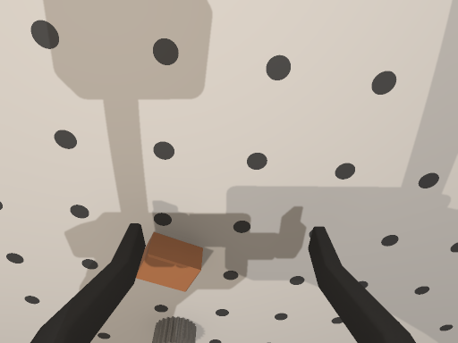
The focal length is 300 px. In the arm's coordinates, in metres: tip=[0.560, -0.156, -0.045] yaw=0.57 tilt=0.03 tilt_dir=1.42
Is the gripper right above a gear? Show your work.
Gear: pixel (174, 330)
Spot straight below the gripper: (227, 208)
Error right in the image ≈ -0.038 m
Error up in the image ≈ -0.116 m
Image right, in the arm's axes = (cos(yaw), sin(yaw)) = (cos(0.57), sin(0.57)) = (0.842, 0.540)
Image up, in the arm's axes = (-sin(yaw), cos(yaw)) = (-0.540, 0.842)
Move = error right × image right + error up × image up = -0.038 × (0.842, 0.540) + (-0.116) × (-0.540, 0.842) = (0.031, -0.118) m
Target = tip + move = (0.560, -0.156) + (0.031, -0.118) = (0.591, -0.274) m
Distance to move = √(0.031² + (-0.118)²) = 0.122 m
Lined up (within 0.02 m)? 0.122 ≥ 0.02, so no
